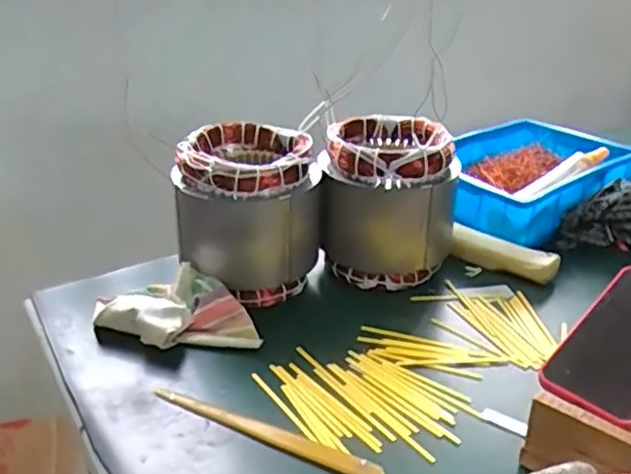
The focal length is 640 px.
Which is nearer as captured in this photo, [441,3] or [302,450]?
[302,450]

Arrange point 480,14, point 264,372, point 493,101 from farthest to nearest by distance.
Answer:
1. point 493,101
2. point 480,14
3. point 264,372

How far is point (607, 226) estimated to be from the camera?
78.6cm

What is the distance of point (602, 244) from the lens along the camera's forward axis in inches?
30.84

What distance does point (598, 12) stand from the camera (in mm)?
1570

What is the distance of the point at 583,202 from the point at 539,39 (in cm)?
90.0

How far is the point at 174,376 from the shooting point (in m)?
0.590

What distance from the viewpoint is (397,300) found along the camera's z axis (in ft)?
2.308

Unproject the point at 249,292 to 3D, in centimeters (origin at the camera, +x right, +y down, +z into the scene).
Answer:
(-6.9, 5.7, 66.9)

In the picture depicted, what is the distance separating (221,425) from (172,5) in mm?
820

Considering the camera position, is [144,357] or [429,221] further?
[429,221]

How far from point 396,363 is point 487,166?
0.394m

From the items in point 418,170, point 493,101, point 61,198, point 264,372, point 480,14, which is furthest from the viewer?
point 493,101

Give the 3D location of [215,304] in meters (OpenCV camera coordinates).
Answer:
(-0.099, 0.067, 0.635)

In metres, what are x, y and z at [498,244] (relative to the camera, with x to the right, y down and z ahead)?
(0.212, 0.009, 0.743)

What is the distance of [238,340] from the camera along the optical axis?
61.6 centimetres

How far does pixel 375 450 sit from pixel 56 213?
0.971 metres

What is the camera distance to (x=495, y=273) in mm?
750

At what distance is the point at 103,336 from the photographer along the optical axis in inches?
24.52

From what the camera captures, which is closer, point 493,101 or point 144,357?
point 144,357

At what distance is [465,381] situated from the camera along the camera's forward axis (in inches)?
23.37

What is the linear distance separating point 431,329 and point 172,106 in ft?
3.001
